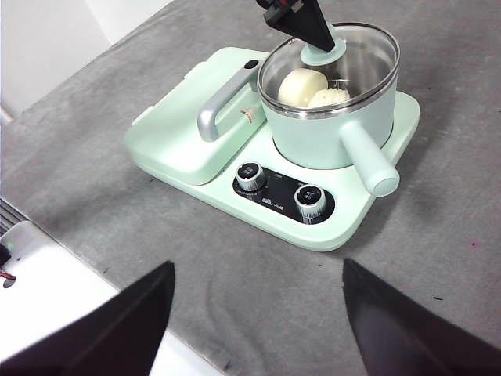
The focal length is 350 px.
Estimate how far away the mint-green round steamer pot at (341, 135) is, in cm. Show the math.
True size ≈ 14.3 cm
Opposite edges: (263, 109), (393, 109)
Apparent size = 393 - 263 = 130 px
Distance = focal length × true size / apparent size = 350 × 14.3 / 130 = 38.5 cm
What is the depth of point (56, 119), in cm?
75.9
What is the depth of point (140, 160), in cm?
50.3
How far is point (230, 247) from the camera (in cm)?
44.9
